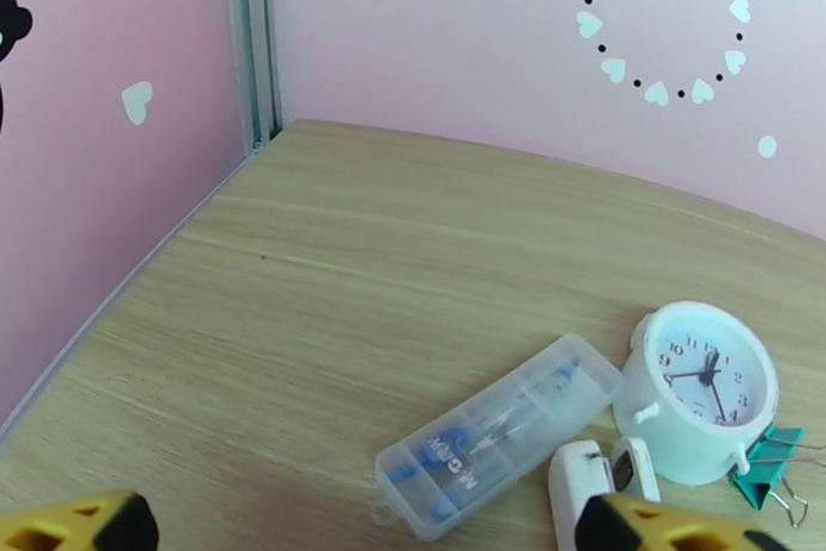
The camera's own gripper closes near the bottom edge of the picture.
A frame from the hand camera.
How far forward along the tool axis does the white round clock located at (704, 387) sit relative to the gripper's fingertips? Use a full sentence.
Looking down the gripper's axis, the fingertips are behind the white round clock located at (704, 387) by 8.9 centimeters.
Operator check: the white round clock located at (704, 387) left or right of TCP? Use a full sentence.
To line up with the white round clock located at (704, 387), the gripper must shift right.
